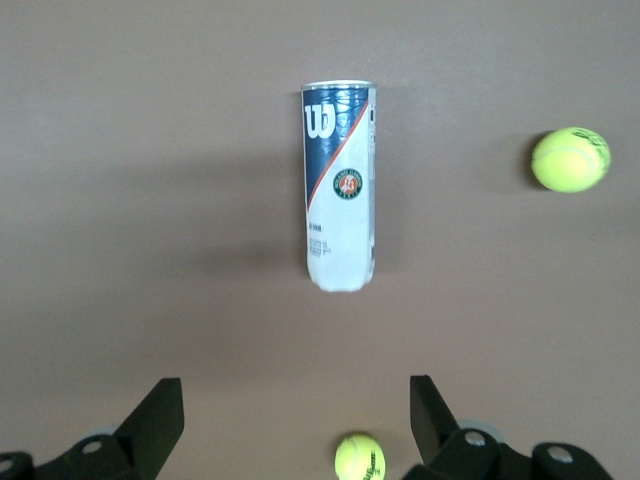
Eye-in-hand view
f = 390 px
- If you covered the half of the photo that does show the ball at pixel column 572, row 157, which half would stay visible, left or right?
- Left
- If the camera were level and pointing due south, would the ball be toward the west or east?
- West
